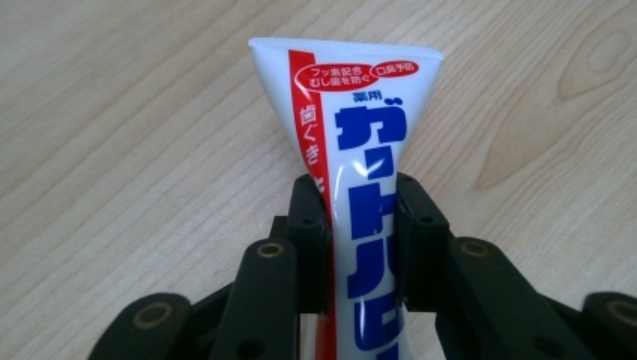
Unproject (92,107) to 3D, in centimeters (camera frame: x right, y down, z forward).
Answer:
(-9.5, -3.1, 13.6)

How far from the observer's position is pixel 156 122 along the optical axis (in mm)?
136

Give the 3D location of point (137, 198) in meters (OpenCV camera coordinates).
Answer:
(-0.074, 0.007, 0.132)

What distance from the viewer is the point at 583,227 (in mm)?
136

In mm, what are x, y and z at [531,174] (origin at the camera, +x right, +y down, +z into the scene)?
(91, -2, 138)

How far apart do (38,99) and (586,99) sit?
23.6 centimetres

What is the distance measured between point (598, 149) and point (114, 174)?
0.205 metres

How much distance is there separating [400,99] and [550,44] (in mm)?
107

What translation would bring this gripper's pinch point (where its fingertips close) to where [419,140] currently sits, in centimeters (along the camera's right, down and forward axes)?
(3.3, -2.5, 2.5)

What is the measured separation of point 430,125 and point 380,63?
0.058m

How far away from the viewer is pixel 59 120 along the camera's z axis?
5.30 inches

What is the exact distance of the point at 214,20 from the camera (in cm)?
14.2

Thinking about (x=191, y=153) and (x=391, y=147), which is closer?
(x=391, y=147)

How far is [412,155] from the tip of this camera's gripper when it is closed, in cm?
4.2

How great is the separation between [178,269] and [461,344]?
0.107m

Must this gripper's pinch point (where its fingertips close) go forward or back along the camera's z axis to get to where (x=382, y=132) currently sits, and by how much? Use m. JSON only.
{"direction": "back", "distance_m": 0.026}

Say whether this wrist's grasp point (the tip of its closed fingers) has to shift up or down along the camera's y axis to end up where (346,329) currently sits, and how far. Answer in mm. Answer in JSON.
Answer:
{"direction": "down", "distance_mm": 32}

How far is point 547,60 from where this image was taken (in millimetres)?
145

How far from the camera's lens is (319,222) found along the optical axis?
0.253 feet

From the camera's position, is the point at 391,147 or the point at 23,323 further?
the point at 23,323

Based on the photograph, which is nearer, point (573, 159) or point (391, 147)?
point (391, 147)

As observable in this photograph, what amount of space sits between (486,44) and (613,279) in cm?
11.3

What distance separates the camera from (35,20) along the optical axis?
13.9 cm

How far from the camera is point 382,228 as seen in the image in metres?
0.087

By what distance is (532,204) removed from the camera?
137 mm
